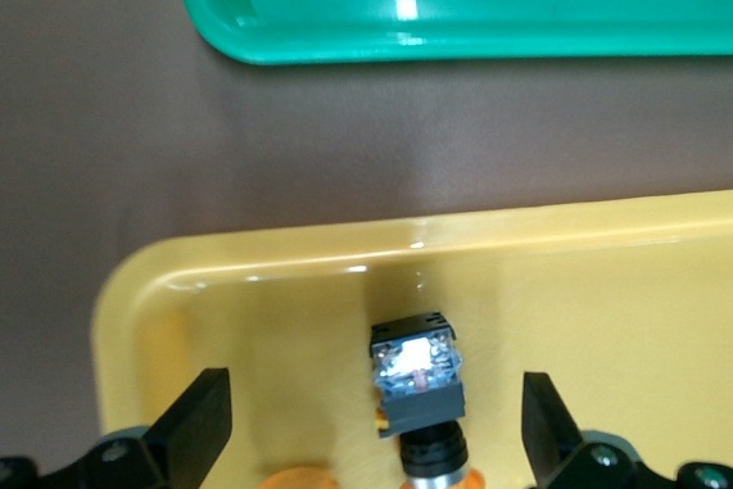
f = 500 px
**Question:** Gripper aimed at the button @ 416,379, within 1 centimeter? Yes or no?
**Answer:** No.

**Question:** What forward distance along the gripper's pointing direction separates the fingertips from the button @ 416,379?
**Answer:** 3.7 centimeters.

